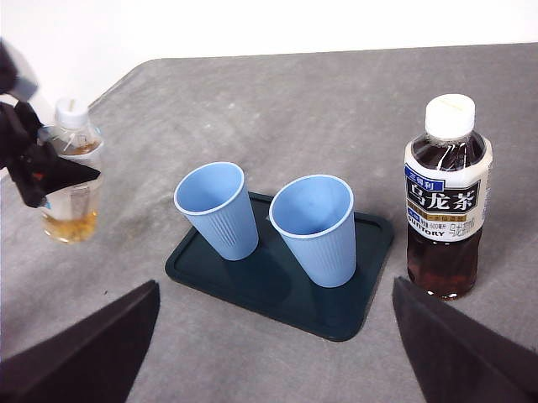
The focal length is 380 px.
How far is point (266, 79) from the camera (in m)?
0.79
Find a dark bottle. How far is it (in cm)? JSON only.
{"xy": [449, 159], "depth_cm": 26.4}
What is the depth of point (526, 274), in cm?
37.2
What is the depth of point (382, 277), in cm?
41.1
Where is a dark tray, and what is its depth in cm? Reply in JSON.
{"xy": [266, 283], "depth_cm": 44.2}
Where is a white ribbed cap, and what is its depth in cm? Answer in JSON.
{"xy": [450, 111], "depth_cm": 25.5}
